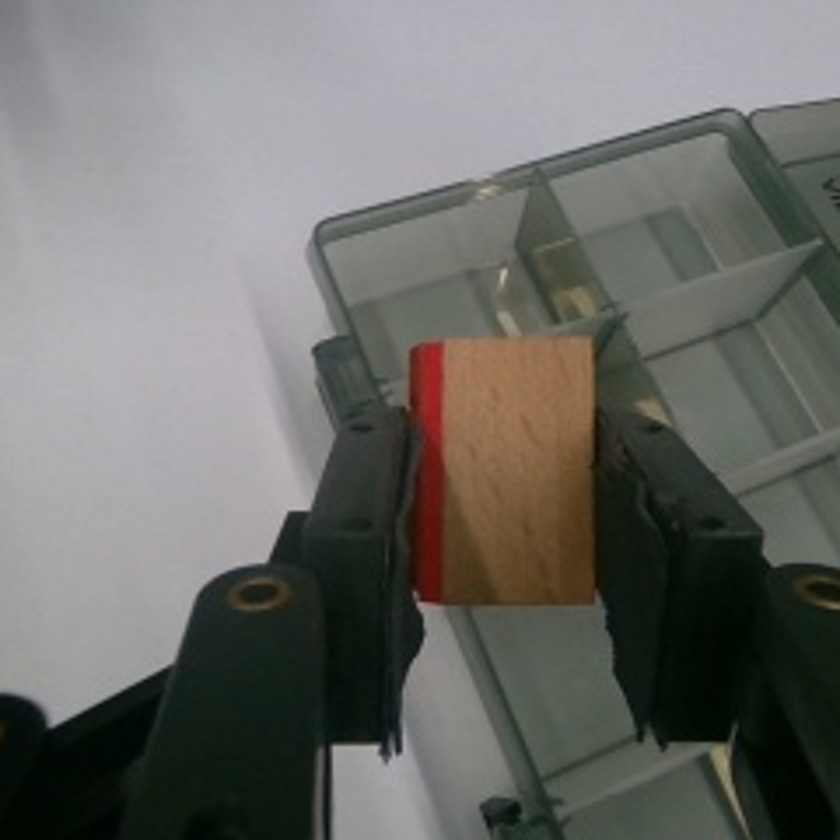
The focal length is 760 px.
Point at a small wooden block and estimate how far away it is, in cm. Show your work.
Position in the image: (502, 390)
Opposite edges: (502, 341), (502, 603)
Size in pixels = 603 - 341 = 262 px
Physical size ≈ 3.0 cm
Distance = focal length · physical size / size in pixels = 760 · 3.0 / 262 = 8.7 cm
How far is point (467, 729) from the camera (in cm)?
19.2
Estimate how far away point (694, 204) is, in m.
0.251
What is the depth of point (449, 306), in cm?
23.3
